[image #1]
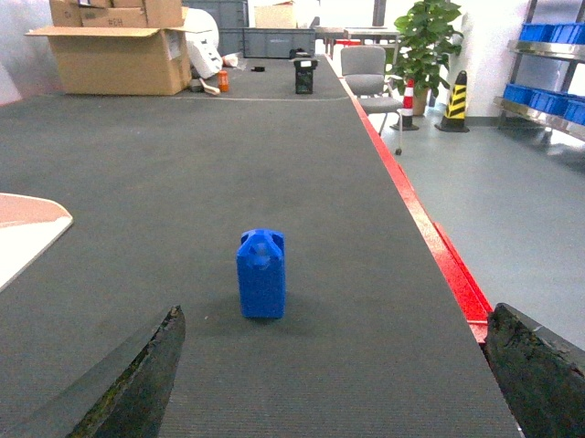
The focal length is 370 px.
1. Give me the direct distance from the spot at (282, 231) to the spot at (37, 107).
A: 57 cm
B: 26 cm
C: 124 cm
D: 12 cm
C
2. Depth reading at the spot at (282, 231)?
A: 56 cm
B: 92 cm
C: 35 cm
A
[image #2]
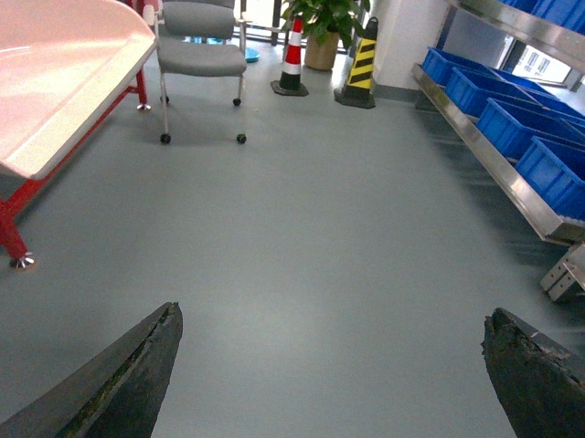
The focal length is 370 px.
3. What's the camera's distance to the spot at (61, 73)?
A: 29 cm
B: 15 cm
A
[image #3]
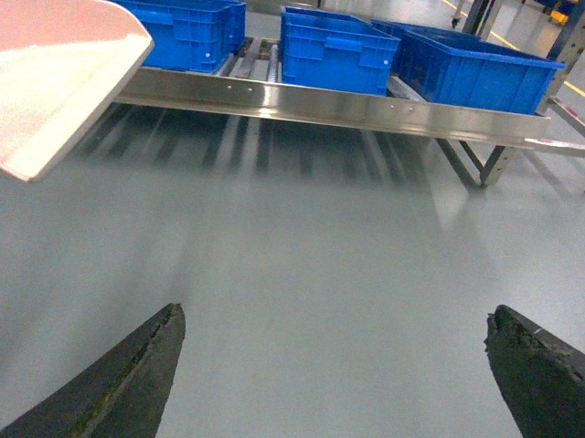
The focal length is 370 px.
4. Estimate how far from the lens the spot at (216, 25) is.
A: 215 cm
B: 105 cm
B
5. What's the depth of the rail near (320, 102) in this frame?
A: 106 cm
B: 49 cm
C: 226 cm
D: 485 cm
A
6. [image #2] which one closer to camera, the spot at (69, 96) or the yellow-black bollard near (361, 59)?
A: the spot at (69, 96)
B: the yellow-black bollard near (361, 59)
A
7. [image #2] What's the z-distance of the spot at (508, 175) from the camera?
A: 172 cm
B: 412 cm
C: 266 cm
A
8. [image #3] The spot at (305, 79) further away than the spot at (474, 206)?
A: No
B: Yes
A
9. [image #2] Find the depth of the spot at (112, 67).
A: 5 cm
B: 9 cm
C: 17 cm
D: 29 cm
D
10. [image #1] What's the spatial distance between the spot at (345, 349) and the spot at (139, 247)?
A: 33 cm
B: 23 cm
A
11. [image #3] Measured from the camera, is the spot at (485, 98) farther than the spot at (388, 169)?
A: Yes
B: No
B
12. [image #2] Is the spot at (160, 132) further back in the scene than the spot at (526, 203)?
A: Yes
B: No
A
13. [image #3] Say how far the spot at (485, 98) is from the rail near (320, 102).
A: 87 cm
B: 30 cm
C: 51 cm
C
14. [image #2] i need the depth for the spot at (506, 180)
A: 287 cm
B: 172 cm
B
